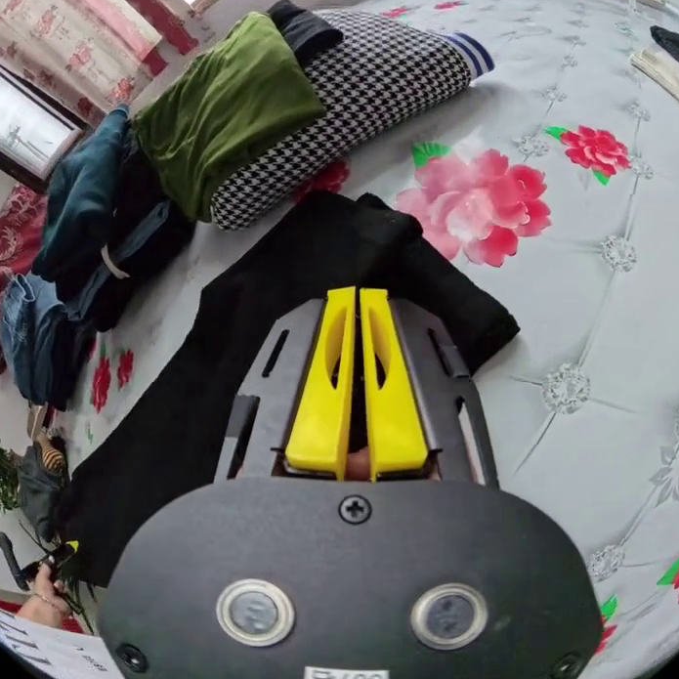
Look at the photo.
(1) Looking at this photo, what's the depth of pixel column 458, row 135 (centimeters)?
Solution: Around 26.6 centimeters.
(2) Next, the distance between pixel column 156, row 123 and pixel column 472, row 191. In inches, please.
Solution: It's about 19.3 inches.
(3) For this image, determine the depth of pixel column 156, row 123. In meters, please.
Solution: 0.298 meters, roughly.
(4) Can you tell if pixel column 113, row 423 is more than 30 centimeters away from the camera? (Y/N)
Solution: Y
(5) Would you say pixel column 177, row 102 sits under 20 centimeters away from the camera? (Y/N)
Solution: N
